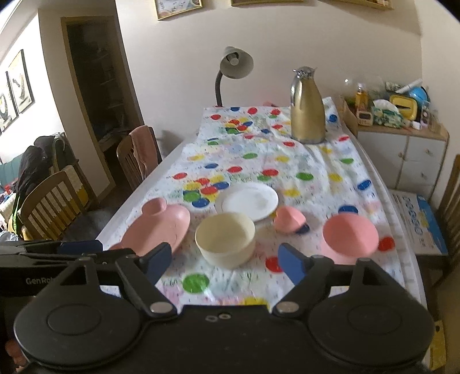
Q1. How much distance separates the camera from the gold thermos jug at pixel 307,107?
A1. The gold thermos jug at pixel 307,107 has a depth from the camera of 0.686 metres.

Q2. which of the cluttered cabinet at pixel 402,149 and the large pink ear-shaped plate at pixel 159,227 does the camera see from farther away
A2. Of the cluttered cabinet at pixel 402,149 and the large pink ear-shaped plate at pixel 159,227, the more remote from the camera is the cluttered cabinet.

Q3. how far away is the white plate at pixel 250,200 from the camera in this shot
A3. Along the camera's viewing axis, the white plate at pixel 250,200 is 0.540 metres out.

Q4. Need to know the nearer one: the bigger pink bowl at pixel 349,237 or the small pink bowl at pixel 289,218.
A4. Measured from the camera, the closer of the bigger pink bowl at pixel 349,237 and the small pink bowl at pixel 289,218 is the bigger pink bowl.

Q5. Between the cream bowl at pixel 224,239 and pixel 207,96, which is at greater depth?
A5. As for the cream bowl at pixel 224,239 and pixel 207,96, the farther away is pixel 207,96.

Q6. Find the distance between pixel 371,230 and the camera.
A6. Pixel 371,230 has a depth from the camera of 0.327 metres.

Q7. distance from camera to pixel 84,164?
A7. The z-distance from the camera to pixel 84,164 is 1.877 metres.

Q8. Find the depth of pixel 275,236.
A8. The estimated depth of pixel 275,236 from the camera is 0.434 metres.

